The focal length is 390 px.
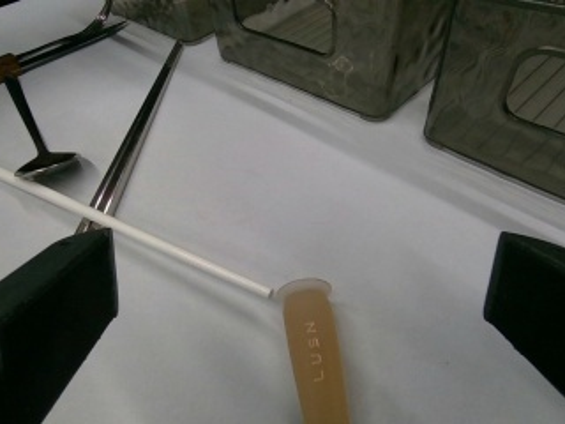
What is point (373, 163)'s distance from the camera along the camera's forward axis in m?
0.204

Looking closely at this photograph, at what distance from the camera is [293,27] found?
312 millimetres

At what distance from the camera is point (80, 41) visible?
34.2 centimetres

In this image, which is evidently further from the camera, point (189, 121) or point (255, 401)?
point (189, 121)

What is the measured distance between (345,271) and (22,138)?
23.7 cm

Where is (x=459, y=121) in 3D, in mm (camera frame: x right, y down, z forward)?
(85, -44, 189)

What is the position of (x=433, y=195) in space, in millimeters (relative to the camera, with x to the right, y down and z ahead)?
(71, -8, 186)

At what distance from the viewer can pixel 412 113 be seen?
0.746 feet

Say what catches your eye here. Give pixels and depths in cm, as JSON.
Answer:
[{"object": "tan handle", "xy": [316, 352], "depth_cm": 12.7}]

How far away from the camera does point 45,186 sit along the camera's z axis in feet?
0.717

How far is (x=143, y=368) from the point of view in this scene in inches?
5.62

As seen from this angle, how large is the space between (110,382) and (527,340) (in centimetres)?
13.5

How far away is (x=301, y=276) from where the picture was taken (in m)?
0.163

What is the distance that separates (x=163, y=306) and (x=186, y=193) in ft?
0.217

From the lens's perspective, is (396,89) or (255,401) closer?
(255,401)

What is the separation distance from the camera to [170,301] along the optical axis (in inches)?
6.33

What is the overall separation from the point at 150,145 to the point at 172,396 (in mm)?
152

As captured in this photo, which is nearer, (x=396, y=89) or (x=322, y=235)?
(x=322, y=235)
